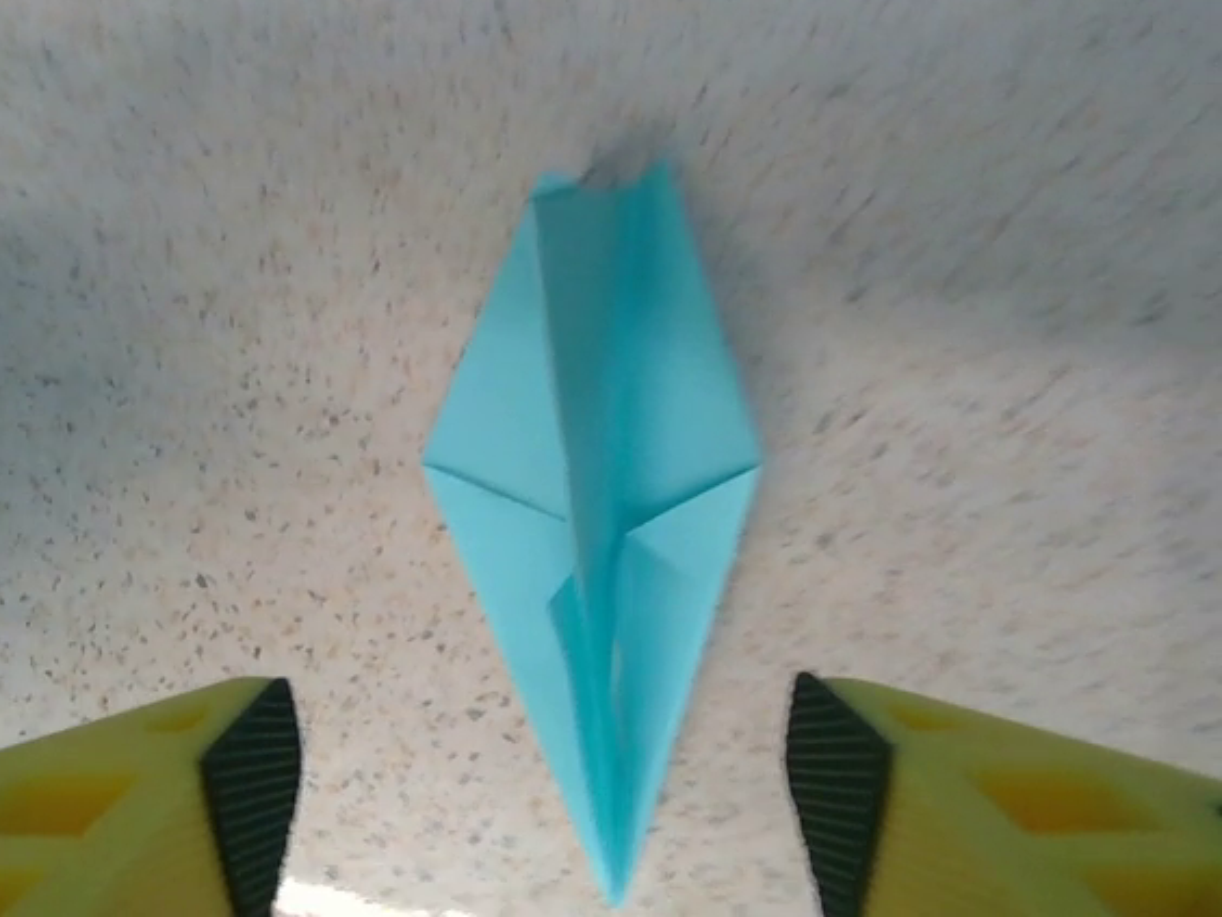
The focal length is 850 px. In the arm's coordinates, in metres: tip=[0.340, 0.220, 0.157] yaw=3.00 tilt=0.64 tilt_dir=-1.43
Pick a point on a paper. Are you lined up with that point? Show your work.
Paper: at (594, 456)
Spot straight below the gripper: (649, 608)
Error right in the picture ≈ -0.013 m
Error up in the picture ≈ 0.041 m
Picture right, in the arm's axes = (cos(yaw), sin(yaw)) = (cos(3.00), sin(3.00)) = (-0.990, 0.141)
Picture up, in the arm's axes = (-sin(yaw), cos(yaw)) = (-0.141, -0.990)
Move = error right * picture right + error up * picture up = -0.013 * (-0.990, 0.141) + 0.041 * (-0.141, -0.990) = (0.007, -0.042) m
Target = tip + move = (0.340, 0.220) + (0.007, -0.042) = (0.347, 0.178) m
Length of the move = sqrt(0.007^2 + (-0.042)^2) = 0.043 m
Lined up (within 0.02 m)? 0.043 >= 0.02, so no
